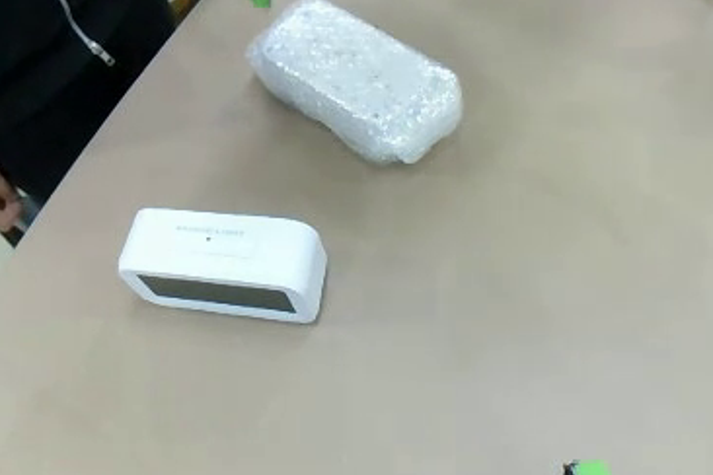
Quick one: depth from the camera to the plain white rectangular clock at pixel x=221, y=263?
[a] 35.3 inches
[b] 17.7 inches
[b] 17.7 inches
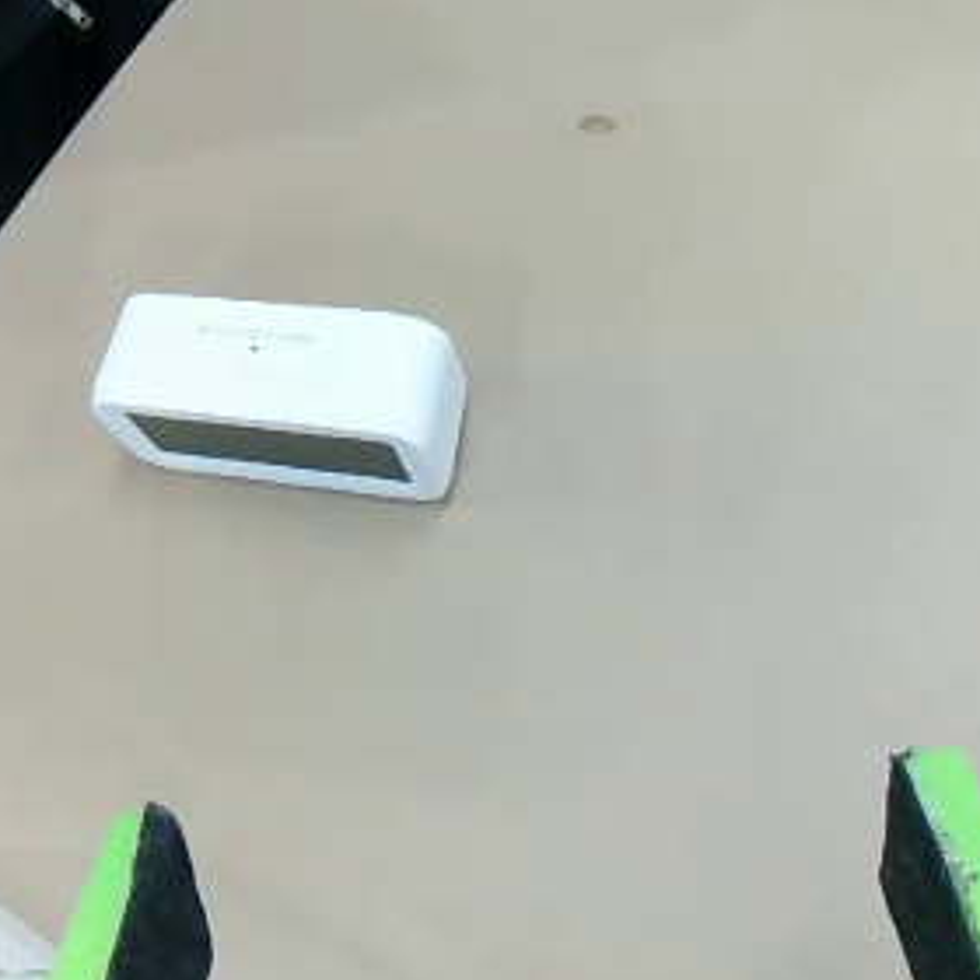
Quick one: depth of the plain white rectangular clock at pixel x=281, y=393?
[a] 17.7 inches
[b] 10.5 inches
[a] 17.7 inches
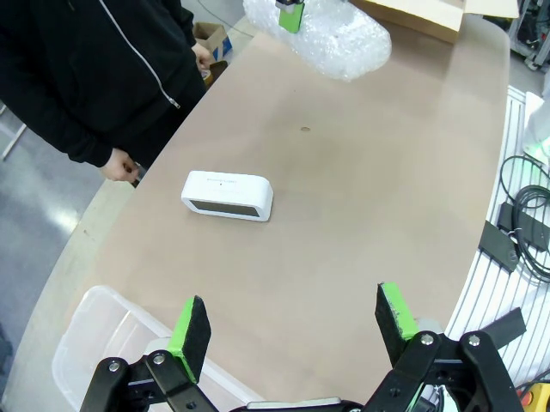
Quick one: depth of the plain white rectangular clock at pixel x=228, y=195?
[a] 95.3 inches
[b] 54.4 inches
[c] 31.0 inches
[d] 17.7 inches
[d] 17.7 inches
